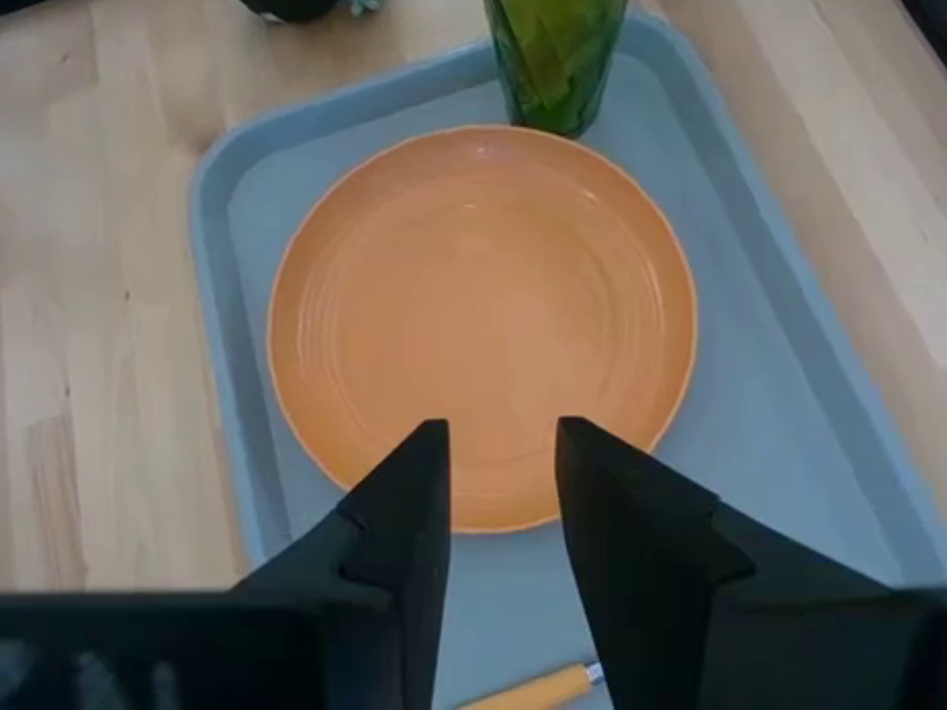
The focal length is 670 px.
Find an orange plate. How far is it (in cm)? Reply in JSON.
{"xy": [487, 307], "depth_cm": 41.1}
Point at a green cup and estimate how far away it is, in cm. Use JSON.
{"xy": [555, 13], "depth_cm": 33.4}
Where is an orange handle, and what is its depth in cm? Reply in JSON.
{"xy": [559, 680], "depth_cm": 34.3}
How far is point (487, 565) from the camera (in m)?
0.37
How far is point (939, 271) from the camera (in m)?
0.39
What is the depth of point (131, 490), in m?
0.42
